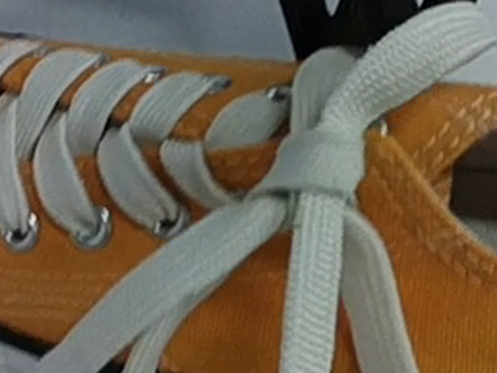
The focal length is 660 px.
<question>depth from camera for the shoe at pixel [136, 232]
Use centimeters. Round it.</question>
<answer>13</answer>
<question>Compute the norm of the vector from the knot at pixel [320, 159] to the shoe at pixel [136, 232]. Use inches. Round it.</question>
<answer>2</answer>
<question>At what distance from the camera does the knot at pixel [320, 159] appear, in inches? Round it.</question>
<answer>4</answer>
